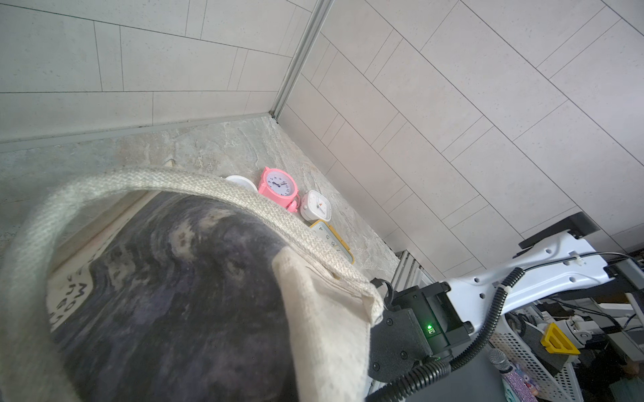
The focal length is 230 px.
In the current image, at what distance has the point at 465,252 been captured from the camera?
732 millimetres

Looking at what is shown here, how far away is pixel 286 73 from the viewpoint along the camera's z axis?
0.79 meters

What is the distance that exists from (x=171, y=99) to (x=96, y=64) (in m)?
0.15

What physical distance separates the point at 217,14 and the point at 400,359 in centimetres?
66.9

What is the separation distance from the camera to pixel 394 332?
0.22m

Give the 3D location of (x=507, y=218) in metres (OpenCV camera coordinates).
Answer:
(0.552, 0.026, 0.641)

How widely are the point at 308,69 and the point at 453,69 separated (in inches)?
17.29

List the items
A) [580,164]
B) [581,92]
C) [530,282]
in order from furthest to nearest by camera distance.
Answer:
[580,164] → [581,92] → [530,282]

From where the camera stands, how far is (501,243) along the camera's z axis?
67.0 centimetres

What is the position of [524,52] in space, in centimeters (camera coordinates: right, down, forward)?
(48.1, -33.7, 51.4)

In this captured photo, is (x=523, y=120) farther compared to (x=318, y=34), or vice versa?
(x=318, y=34)

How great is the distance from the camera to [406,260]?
31.52 inches

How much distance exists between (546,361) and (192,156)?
1.20 metres

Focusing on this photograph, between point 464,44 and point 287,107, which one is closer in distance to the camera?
point 464,44

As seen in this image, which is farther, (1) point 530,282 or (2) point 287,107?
(2) point 287,107

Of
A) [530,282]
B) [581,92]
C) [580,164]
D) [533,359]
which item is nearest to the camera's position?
[530,282]

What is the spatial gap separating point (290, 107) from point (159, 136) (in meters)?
0.46

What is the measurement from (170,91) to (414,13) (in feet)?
2.10

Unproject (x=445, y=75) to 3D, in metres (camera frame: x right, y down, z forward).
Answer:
(0.351, -0.334, 0.598)

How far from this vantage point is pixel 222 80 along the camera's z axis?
622 mm

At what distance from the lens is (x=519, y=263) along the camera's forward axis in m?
0.26

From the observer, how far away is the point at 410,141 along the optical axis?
69.6 cm

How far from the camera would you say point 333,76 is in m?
0.73
